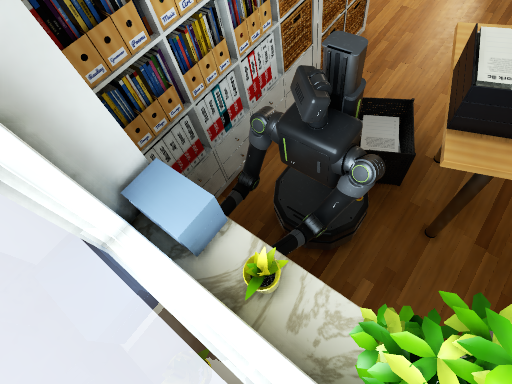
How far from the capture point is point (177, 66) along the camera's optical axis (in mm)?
1259

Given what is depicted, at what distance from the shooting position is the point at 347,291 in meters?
1.624

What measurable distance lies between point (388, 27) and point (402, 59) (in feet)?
1.422

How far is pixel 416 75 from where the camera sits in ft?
7.579

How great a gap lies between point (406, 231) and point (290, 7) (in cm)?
142.5

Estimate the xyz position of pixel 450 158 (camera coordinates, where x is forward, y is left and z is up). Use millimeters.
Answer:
(1100, -710, 122)

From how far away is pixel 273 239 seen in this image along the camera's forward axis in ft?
6.014

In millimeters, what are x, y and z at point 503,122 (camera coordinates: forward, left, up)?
(1057, -868, 244)

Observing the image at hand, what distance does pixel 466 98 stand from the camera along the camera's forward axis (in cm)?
103.0

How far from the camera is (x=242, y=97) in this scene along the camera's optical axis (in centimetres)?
178.7

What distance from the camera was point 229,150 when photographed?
1.881m

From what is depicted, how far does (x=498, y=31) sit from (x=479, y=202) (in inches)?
39.51

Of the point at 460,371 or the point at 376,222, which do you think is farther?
the point at 376,222

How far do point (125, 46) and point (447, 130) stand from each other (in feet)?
4.032

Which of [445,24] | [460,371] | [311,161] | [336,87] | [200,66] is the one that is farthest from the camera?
[445,24]

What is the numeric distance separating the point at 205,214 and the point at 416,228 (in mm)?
1394

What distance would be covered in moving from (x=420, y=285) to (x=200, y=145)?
138.6cm

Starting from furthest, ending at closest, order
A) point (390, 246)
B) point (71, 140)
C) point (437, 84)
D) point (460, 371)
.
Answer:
1. point (437, 84)
2. point (390, 246)
3. point (71, 140)
4. point (460, 371)

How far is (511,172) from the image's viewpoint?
1039 millimetres

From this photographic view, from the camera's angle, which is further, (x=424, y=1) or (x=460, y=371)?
(x=424, y=1)

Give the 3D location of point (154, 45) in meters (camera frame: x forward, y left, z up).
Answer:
(1.223, 0.412, 0.594)

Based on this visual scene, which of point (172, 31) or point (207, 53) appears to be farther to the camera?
point (207, 53)

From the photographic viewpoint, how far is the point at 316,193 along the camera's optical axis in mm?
1651
